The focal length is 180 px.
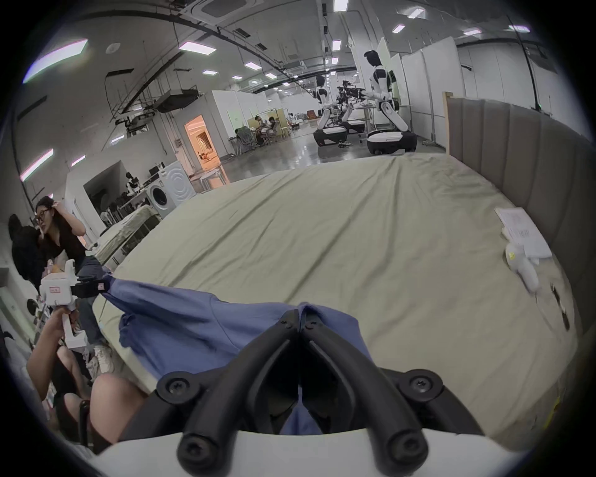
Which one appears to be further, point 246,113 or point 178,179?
point 246,113

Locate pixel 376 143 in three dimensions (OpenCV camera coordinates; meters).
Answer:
(1.057, -1.282, 2.012)

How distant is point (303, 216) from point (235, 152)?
747.0 centimetres

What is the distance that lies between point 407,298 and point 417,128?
4206mm

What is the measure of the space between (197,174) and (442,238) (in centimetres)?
765.2

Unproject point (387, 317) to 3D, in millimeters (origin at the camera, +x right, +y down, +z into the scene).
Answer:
(142, 124, 239)

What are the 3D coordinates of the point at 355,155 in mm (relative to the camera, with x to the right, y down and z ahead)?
(918, -1321, 2509)

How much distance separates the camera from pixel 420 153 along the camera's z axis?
77.2cm

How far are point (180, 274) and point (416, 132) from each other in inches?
177.43

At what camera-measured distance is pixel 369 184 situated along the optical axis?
0.598 meters

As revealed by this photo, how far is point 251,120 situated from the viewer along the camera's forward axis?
6108mm

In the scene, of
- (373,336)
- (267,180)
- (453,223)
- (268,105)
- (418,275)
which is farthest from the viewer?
(268,105)

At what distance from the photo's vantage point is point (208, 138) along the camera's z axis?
20.444 feet

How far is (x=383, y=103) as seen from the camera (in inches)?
66.83

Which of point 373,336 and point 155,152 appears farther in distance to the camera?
point 155,152

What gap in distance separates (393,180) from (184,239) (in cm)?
88.2

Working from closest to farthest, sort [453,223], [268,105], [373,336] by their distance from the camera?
[373,336] < [453,223] < [268,105]

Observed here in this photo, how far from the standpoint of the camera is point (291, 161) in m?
3.260

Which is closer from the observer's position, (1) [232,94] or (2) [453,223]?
(2) [453,223]

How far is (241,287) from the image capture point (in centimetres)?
37.1

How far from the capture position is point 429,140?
2344 mm

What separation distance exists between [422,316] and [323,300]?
6.81 inches

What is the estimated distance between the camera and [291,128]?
6.563m
